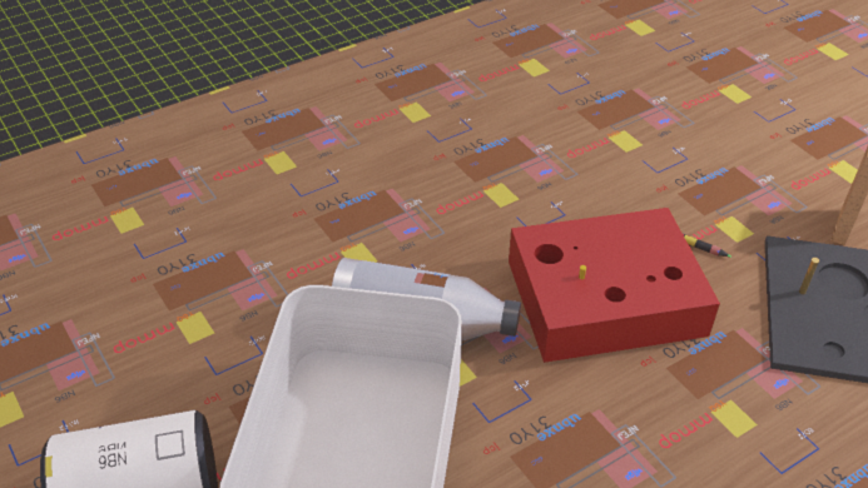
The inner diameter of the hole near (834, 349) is 1.8 centimetres.
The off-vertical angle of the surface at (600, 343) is 0°.
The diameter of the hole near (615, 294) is 1.9 centimetres.
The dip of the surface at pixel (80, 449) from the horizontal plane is 3°.
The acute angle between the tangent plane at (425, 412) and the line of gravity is 90°.
